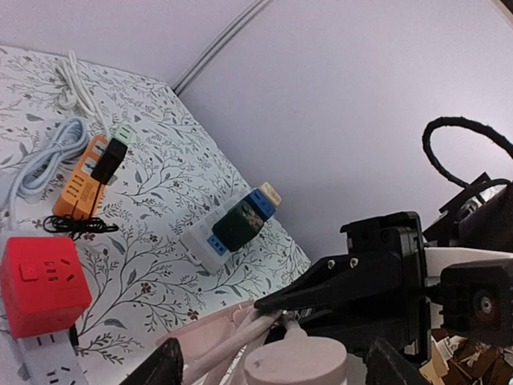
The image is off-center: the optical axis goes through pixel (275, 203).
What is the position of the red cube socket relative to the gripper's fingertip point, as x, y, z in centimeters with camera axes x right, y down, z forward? (-15.9, 0.5, 6.3)
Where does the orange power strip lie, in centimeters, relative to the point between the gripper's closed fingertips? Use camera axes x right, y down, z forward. (-22.8, -5.6, 19.3)
